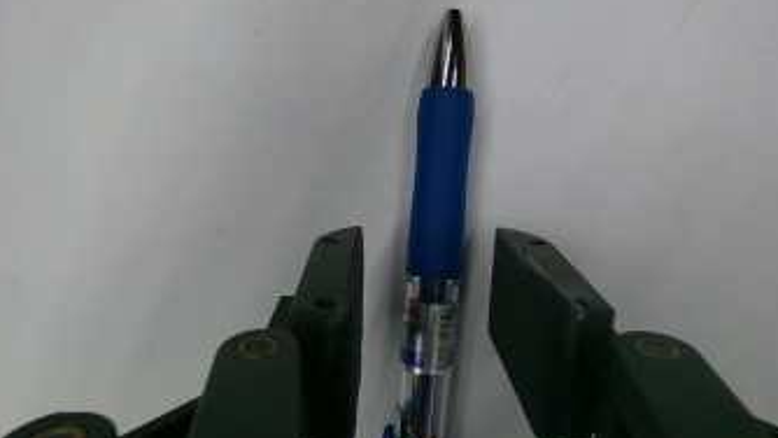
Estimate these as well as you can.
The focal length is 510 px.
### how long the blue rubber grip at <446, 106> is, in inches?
About 1.5 inches.

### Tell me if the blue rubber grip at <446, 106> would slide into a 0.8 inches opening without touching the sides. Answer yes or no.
Yes.

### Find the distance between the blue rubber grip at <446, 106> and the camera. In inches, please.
About 4.1 inches.

